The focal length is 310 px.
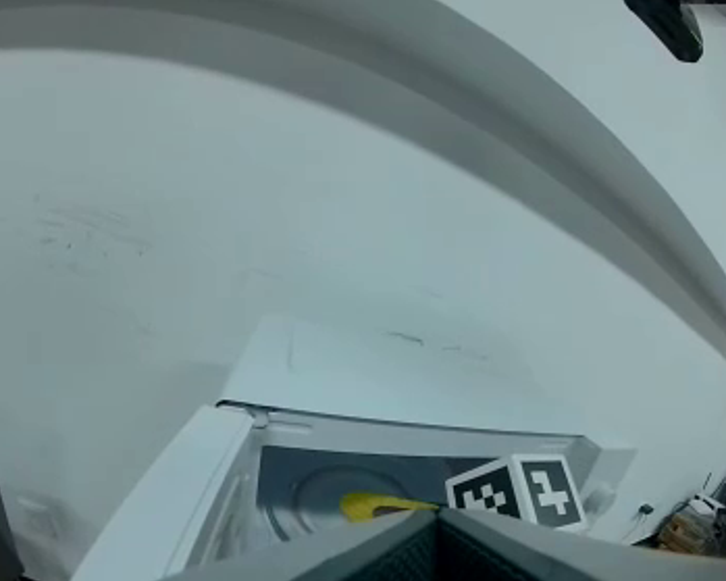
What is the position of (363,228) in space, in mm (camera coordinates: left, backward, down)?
(1, -568, -110)

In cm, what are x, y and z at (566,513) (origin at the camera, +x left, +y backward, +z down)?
(-14.0, -15.3, 15.3)

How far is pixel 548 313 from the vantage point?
0.66 meters

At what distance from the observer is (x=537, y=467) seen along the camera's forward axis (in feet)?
0.58

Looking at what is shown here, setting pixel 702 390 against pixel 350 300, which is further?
pixel 702 390

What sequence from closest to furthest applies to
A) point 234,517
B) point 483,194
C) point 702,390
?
1. point 234,517
2. point 483,194
3. point 702,390

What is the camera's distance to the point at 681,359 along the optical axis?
2.721 feet

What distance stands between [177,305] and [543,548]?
0.59 m

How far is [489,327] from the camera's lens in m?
0.64

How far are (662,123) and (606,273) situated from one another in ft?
1.30

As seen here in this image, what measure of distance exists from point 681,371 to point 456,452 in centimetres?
134.6

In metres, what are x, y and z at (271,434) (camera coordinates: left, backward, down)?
(0.065, -0.199, 0.094)

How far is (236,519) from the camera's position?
158 mm

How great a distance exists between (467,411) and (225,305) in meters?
0.44

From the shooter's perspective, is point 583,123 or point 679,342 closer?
point 583,123

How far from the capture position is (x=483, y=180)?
1.961 ft

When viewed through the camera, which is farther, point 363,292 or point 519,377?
point 519,377

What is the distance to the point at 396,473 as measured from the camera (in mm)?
452

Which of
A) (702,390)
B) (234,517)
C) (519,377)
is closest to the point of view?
(234,517)

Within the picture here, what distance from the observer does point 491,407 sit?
29.6cm

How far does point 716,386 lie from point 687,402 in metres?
0.38

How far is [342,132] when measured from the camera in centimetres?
54.3

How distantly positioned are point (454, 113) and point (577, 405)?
0.81 m
